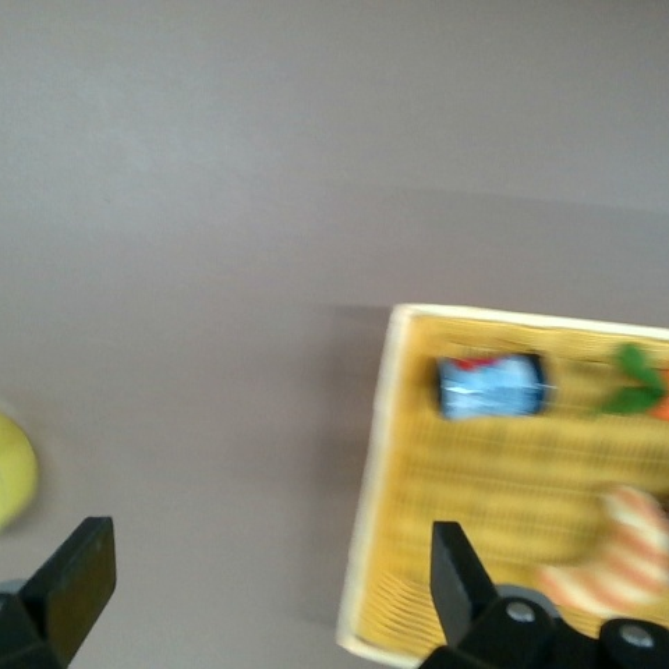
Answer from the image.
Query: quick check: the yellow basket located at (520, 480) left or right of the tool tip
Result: Right.
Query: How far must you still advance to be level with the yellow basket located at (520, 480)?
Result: 27.9 cm.
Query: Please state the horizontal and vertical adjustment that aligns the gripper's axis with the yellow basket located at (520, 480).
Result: Right: 18.7 cm, down: 9.4 cm.
